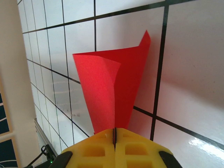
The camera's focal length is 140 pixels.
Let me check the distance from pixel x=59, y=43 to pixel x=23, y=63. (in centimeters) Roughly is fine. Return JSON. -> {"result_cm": 44}
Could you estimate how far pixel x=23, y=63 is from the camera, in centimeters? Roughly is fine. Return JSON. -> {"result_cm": 61}
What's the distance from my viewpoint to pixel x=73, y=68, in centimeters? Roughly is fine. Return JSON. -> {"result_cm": 25}
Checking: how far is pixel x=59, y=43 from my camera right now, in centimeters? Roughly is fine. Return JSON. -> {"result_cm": 28}
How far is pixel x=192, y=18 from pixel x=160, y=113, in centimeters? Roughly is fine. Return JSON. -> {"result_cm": 8}
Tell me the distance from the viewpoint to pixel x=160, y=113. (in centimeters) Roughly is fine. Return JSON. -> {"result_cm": 13}
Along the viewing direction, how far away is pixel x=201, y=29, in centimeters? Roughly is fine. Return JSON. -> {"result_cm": 9}
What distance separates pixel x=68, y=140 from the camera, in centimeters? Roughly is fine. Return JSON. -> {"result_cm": 36}
